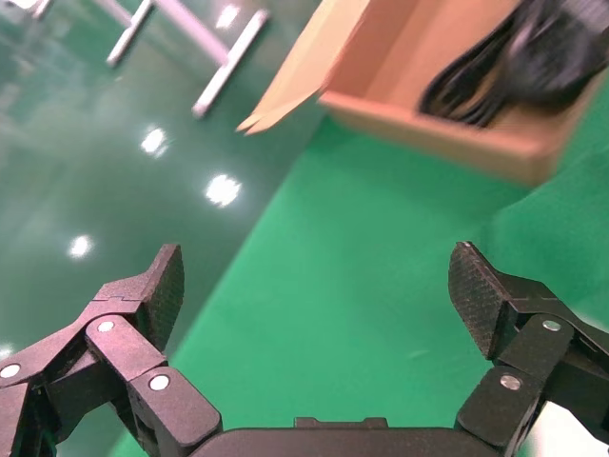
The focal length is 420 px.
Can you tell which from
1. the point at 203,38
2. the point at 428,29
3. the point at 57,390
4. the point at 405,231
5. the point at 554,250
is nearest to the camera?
the point at 57,390

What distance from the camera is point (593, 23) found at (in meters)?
0.273

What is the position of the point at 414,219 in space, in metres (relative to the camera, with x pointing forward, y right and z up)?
(0.329, 0.086, 0.007)

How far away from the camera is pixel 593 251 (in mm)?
266

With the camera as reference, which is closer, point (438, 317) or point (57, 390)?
point (57, 390)

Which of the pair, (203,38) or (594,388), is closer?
(594,388)

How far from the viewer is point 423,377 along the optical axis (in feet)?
0.958

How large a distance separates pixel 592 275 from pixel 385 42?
0.263m

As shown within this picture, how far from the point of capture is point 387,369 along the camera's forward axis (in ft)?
1.002

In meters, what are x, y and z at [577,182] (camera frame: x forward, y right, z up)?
(0.281, 0.182, 0.031)

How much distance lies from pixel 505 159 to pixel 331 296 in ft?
0.540

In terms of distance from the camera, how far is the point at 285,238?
384 mm

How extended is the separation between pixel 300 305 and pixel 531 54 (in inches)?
10.16

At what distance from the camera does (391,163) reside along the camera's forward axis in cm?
35.3

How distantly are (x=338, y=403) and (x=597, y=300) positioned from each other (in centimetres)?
18.7

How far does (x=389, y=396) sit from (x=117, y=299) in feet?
0.782

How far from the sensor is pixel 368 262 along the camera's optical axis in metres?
0.337

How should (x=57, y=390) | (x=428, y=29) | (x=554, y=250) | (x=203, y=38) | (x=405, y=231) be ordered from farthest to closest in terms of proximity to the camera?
(x=203, y=38), (x=428, y=29), (x=405, y=231), (x=554, y=250), (x=57, y=390)

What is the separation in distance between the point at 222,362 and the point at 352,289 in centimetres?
14.2

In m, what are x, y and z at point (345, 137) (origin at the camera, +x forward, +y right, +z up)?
(0.385, 0.038, 0.084)

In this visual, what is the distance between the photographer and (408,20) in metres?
0.400

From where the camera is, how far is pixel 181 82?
191.4 cm

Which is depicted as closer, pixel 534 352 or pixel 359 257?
pixel 534 352
